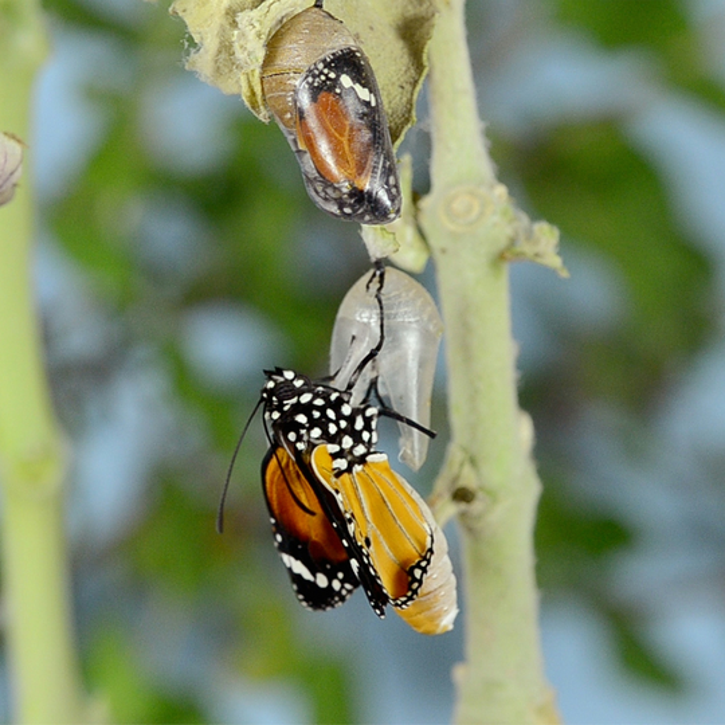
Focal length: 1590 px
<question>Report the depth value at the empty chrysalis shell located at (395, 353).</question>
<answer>0.15 meters.</answer>
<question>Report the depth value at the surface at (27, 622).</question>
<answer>0.18 meters.</answer>
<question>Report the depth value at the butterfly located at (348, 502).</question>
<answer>0.14 meters.</answer>
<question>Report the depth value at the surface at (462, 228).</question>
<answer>0.14 meters.</answer>
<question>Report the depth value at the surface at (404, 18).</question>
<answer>0.13 meters.</answer>
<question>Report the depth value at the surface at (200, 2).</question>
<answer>0.13 meters.</answer>
